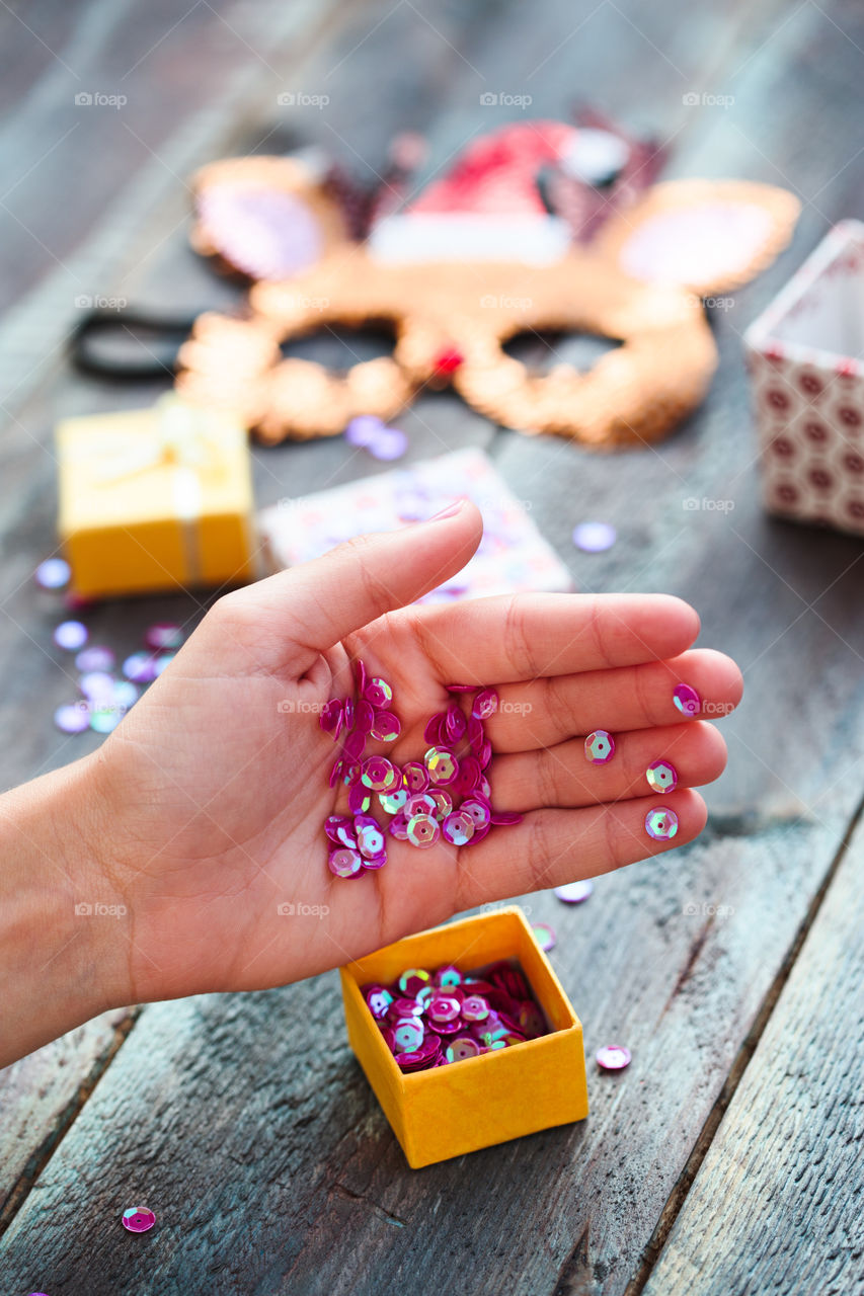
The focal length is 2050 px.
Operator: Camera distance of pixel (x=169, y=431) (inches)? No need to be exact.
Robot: Around 29 in
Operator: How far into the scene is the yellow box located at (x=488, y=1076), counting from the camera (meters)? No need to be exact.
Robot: Around 0.54 m
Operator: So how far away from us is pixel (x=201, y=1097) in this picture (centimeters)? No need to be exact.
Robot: Around 58 cm
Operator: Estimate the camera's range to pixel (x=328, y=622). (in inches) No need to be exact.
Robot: Around 22 in
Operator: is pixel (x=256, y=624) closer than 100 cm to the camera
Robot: Yes
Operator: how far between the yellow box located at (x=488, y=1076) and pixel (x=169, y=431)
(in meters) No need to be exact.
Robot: Around 0.30 m
